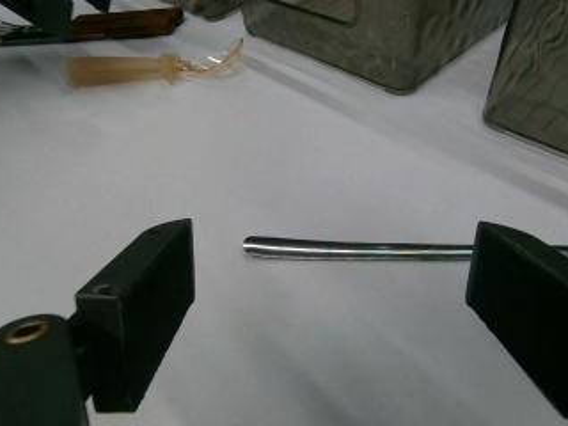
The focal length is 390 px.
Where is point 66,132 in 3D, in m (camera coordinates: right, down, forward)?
(-0.134, -0.050, 0.240)

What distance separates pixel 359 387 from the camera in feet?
0.393

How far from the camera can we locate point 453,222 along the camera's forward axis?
15.5cm

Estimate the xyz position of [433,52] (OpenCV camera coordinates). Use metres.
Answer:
(0.083, -0.088, 0.210)

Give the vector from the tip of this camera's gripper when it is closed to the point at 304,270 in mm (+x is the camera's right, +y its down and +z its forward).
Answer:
(-3, 16, 38)

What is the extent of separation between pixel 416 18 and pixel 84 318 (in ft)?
0.628

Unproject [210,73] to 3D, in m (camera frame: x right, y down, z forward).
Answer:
(-0.050, -0.094, 0.262)

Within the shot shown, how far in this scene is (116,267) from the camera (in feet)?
0.237

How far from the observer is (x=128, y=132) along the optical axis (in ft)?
0.756

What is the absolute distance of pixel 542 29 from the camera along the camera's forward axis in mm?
148

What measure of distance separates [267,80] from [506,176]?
0.495 ft

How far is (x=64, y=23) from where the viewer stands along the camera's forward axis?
0.227m

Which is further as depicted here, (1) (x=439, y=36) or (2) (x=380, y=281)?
(1) (x=439, y=36)

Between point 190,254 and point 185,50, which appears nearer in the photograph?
point 190,254

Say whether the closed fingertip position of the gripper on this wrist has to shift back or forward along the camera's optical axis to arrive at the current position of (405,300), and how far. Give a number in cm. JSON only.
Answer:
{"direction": "forward", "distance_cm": 2.4}

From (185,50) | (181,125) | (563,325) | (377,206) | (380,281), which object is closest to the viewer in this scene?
(563,325)

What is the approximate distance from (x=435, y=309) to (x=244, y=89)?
0.175 meters

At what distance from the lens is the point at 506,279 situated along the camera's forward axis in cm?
8.1

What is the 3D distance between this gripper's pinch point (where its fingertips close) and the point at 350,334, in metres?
0.041

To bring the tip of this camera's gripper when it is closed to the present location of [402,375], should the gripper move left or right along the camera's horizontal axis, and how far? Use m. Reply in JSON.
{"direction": "right", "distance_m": 0.026}

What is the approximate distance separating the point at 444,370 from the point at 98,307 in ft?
0.341

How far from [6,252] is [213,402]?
12.7 cm

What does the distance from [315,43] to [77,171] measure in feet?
0.525

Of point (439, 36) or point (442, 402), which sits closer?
point (442, 402)

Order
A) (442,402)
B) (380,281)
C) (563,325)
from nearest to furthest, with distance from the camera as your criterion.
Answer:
1. (563,325)
2. (442,402)
3. (380,281)

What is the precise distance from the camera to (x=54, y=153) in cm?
22.7

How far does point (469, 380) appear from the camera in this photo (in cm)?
11.6
